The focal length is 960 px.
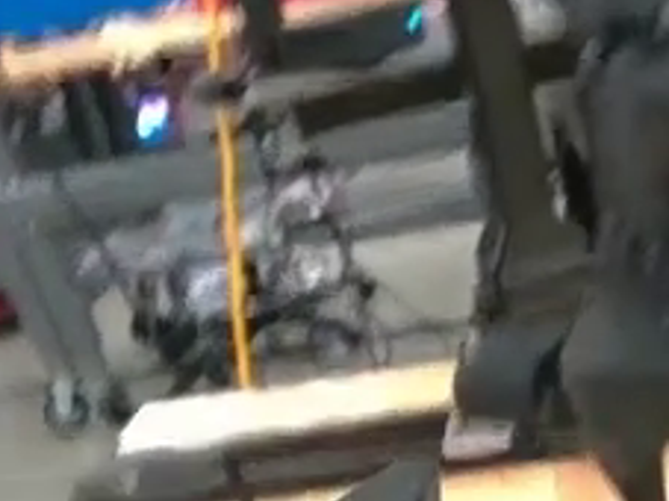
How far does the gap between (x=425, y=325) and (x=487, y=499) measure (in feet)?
7.361

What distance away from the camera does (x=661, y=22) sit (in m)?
0.288

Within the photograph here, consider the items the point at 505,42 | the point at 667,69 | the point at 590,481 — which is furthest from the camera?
the point at 590,481

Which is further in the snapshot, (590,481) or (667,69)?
(590,481)

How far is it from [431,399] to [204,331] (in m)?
2.372

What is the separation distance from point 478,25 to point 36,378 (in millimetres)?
3079

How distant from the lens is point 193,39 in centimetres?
233.6

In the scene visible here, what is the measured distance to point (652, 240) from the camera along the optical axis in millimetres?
315

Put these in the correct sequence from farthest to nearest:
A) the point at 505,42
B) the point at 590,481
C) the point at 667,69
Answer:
1. the point at 590,481
2. the point at 505,42
3. the point at 667,69

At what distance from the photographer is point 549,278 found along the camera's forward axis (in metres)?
0.601

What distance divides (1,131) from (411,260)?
136.4 centimetres

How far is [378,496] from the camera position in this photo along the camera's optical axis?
9.2 cm

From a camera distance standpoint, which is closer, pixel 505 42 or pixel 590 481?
pixel 505 42

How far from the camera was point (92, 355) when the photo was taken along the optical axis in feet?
9.408

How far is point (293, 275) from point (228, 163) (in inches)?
74.33

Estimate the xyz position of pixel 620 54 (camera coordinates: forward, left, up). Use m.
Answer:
(0.310, -0.095, 0.065)

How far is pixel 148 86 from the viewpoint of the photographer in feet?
9.561

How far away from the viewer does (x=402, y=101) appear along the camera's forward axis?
3.455 ft

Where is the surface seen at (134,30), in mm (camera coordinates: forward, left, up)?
(2419, 442, 503)

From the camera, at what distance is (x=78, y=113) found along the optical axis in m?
2.990

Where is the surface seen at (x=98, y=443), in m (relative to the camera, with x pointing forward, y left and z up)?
(2.797, 0.632, -0.540)

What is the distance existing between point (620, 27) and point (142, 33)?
2.183 m
